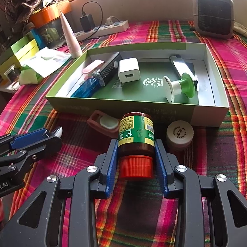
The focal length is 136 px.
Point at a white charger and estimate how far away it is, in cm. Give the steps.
Pixel: (129, 70)
Endpoints: (118, 72), (139, 68)
Apparent span = sqrt((139 - 118)^2 + (72 - 68)^2) = 21 px
Actual span: about 3.2 cm
Depth = focal length * actual span / apparent span = 136 * 3.2 / 21 = 20.7 cm
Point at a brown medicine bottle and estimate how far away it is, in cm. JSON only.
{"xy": [137, 135], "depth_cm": 10.5}
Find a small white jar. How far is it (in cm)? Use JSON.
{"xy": [180, 134], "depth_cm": 12.2}
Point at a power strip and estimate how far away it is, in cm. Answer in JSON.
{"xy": [102, 29], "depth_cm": 41.9}
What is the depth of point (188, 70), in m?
0.191
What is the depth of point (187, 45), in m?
0.207
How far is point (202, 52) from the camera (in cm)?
20.8
